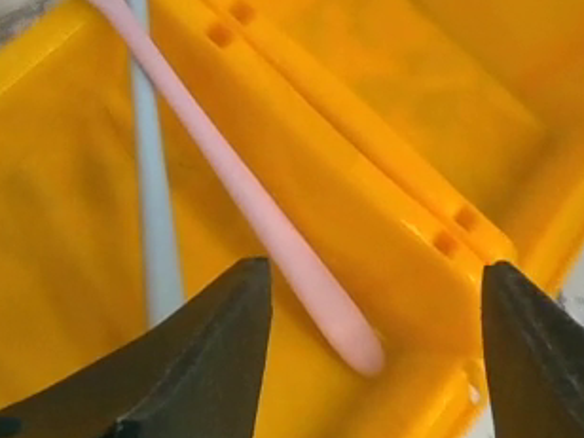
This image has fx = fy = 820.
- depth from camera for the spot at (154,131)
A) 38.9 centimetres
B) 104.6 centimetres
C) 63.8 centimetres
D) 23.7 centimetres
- D
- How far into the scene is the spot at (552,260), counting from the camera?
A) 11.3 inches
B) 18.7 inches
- A
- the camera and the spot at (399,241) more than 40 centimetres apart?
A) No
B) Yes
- A
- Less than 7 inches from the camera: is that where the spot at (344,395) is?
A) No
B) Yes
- A
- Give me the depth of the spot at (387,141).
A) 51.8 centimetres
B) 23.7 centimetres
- B
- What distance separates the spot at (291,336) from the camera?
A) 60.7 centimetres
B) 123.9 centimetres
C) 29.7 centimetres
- C
